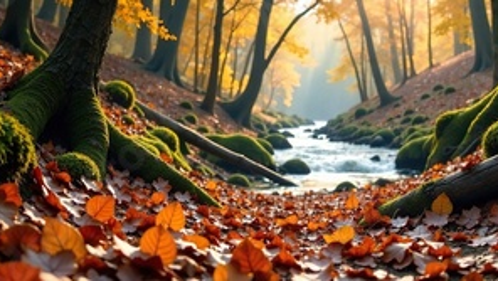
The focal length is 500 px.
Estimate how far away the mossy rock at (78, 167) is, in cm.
371.3
